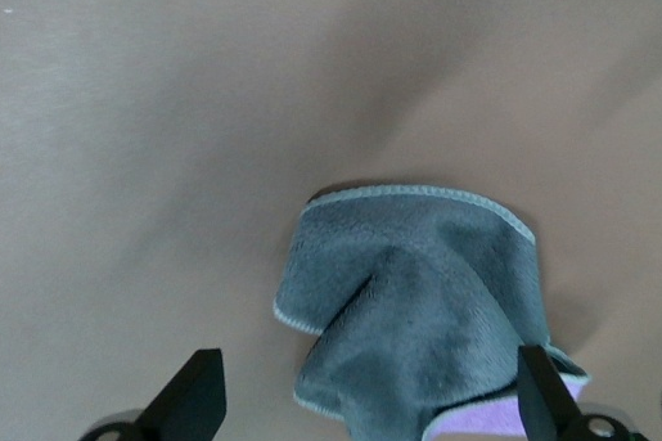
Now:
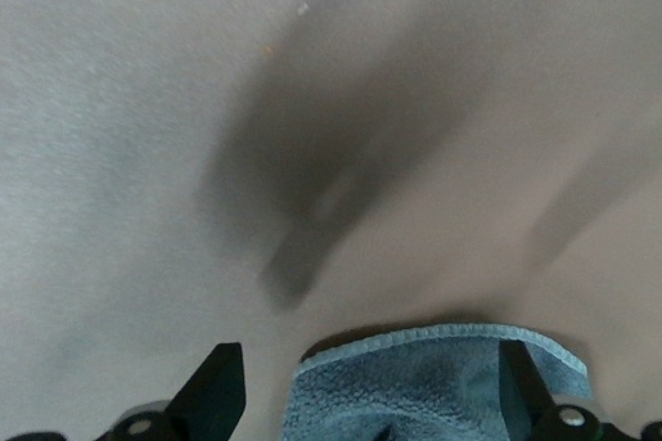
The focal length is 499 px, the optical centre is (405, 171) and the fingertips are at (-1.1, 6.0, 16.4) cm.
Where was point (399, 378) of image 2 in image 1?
[385, 214]
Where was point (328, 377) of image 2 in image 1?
[329, 212]
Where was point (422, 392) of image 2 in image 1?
[402, 225]
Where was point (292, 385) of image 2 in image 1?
[300, 219]
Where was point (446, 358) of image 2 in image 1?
[423, 206]
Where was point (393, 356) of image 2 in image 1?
[381, 201]
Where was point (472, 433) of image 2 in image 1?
[439, 262]
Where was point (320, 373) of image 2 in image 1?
[323, 209]
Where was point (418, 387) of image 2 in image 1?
[399, 221]
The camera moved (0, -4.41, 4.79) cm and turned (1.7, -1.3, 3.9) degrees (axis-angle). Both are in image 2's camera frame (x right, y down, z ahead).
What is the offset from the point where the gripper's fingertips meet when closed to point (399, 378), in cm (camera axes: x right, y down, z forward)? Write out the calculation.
In image 1: (385, 214)
Lens distortion: small
Corrected for the turn = (385, 214) rotated by (-1.7, 1.3, -3.9) degrees = (400, 230)
Parallax in y = 230 - 378 = -148 px
Pixels from centre = 230 - 171 = 59 px
Depth = (focal length * move down - pixels from centre * move ahead) / parallax = (499 * (-4.41) - 59 * 4.79) / (-148) = (-2200.59 - 282.61) / (-148) = -2483.2 / (-148) = 16.8 cm
Right of the camera = (x - centre x) * depth / focal length = (399 - 405) * 16.8 / 499 = -0.2 cm
Down from the camera = (y - centre y) * depth / focal length = (378 - 171) * 16.8 / 499 = 7.0 cm
Offset = (right, down, depth) - fingertips = (-0.2, 7.0, 16.8) - (-1.1, 6.0, 16.4) = (0.9, 1.0, 0.4) cm
Would closing now pinch that exact spot? maybe
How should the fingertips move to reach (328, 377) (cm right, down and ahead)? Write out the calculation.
In image 1: (329, 212)
Lens distortion: small
Corrected for the turn = (329, 212) rotated by (-1.7, 1.3, -3.9) degrees = (344, 231)
Parallax in y = 231 - 377 = -146 px
Pixels from centre = 231 - 171 = 60 px
Depth = (focal length * move down - pixels from centre * move ahead) / parallax = (499 * (-4.41) - 60 * 4.79) / (-146) = (-2200.59 - 287.4) / (-146) = -2487.99 / (-146) = 17.0 cm
Right of the camera = (x - centre x) * depth / focal length = (328 - 405) * 17.0 / 499 = -2.6 cm
Down from the camera = (y - centre y) * depth / focal length = (377 - 171) * 17.0 / 499 = 7.0 cm
Offset = (right, down, depth) - fingertips = (-2.6, 7.0, 17.0) - (-1.1, 6.0, 16.4) = (-1.5, 1.0, 0.6) cm
Would closing now pinch that exact spot? maybe
